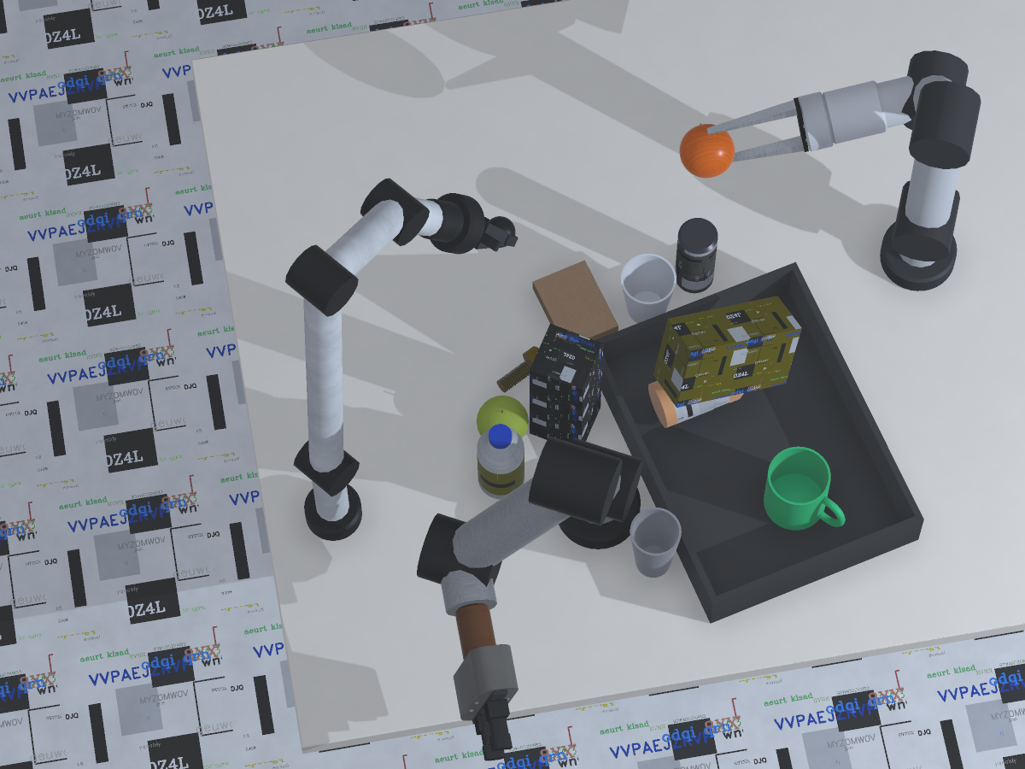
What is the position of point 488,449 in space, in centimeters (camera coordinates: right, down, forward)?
(-3.2, 8.3, 466.6)

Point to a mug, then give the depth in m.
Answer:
(799, 490), 4.768 m

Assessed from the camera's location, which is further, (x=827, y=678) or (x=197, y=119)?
(x=197, y=119)

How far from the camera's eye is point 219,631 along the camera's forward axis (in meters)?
5.524

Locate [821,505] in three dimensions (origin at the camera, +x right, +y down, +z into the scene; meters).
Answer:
(0.403, 0.158, 4.704)

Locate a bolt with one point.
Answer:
[518, 371]

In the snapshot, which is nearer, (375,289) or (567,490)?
(567,490)

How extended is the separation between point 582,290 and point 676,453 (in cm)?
26.1

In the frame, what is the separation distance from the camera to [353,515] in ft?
15.511

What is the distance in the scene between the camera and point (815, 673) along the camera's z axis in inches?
216.22

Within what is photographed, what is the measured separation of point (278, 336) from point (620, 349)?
0.462m

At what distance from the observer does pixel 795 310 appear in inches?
191.91

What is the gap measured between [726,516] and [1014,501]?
38.2cm

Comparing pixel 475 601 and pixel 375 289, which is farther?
pixel 375 289

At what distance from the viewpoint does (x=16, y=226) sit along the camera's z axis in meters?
5.795

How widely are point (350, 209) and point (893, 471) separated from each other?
2.740 ft

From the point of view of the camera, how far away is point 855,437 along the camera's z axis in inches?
189.03

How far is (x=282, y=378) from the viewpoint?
4.843 metres

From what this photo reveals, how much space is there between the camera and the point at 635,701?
5.477 m
